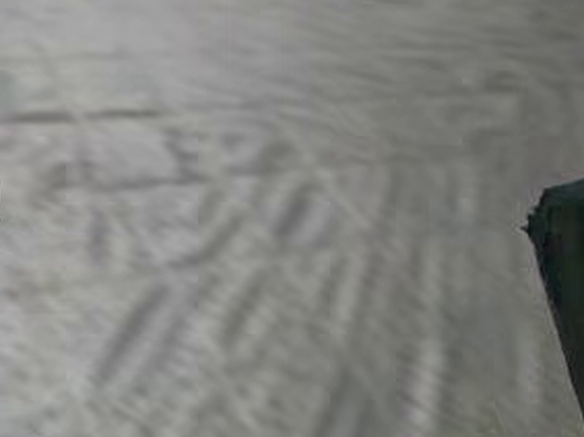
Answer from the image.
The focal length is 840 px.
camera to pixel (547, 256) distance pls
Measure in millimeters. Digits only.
107
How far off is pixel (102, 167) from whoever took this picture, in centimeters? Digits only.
69.8
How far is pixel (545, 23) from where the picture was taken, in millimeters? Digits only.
1194
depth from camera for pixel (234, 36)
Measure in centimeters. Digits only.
92.7
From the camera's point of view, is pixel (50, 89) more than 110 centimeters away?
no
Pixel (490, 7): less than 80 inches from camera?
yes
